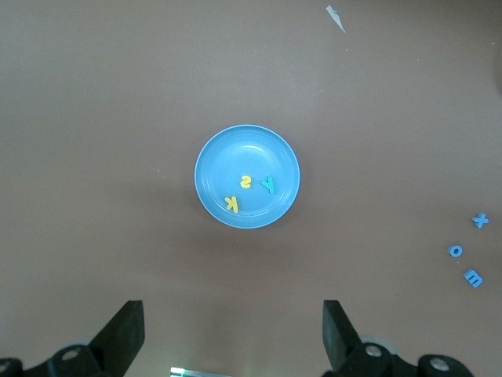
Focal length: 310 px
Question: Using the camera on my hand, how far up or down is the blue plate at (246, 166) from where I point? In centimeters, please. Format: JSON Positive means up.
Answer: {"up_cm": 7.3}

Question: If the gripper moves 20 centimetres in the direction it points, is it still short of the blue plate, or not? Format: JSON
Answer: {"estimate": true}

